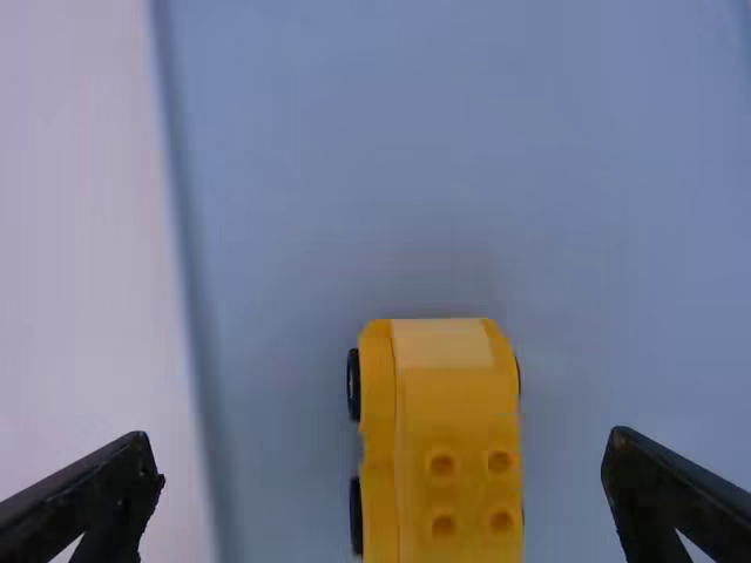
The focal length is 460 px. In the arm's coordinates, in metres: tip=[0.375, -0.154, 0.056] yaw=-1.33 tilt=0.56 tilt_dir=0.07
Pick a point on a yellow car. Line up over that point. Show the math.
Yellow car: at (453, 399)
Where the gripper would land: (365, 416)
Gap right in the image ≈ 0.024 m
Gap up in the image ≈ 0.006 m
Image right, in the arm's axes = (cos(yaw), sin(yaw)) = (cos(-1.33), sin(-1.33)) = (0.238, -0.971)
Image up, in the arm's axes = (-sin(yaw), cos(yaw)) = (0.971, 0.238)
Move = gap right × image right + gap up × image up = 0.024 × (0.238, -0.971) + 0.006 × (0.971, 0.238) = (0.012, -0.022) m
Goal = tip + move = (0.375, -0.154) + (0.012, -0.022) = (0.387, -0.176) m
Length of the move = √(0.012² + (-0.022)²) = 0.025 m
Already lined up (within 0.02 m)? 0.025 ≥ 0.02, so no
